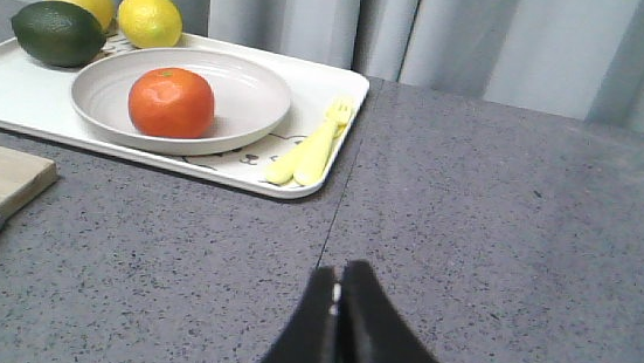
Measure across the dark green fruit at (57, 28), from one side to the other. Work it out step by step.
Real span ≈ 6.2 cm
Edge pixels: (57, 1), (57, 64)
Span in the image = 64 - 1 = 63 px
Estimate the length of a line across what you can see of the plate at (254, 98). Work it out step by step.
Real span ≈ 19.5 cm
Edge pixels: (71, 101), (290, 101)
Span in the image = 290 - 71 = 219 px
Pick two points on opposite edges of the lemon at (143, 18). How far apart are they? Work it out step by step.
Real span ≈ 6.6 cm
Edge pixels: (118, 18), (181, 18)
Span in the image = 181 - 118 = 63 px
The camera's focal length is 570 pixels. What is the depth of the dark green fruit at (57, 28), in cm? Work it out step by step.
Depth = focal length · real span / span in the image = 570 · 6.2 / 63 = 56.1 cm
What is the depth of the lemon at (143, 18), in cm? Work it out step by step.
Depth = focal length · real span / span in the image = 570 · 6.6 / 63 = 59.7 cm
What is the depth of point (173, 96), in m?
0.471
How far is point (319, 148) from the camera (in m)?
0.513
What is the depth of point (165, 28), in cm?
63.7
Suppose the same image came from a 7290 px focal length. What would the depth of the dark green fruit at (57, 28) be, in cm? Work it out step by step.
Depth = focal length · real span / span in the image = 7290 · 6.2 / 63 = 717.4 cm
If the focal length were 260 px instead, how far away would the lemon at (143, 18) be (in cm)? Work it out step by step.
Depth = focal length · real span / span in the image = 260 · 6.6 / 63 = 27.2 cm
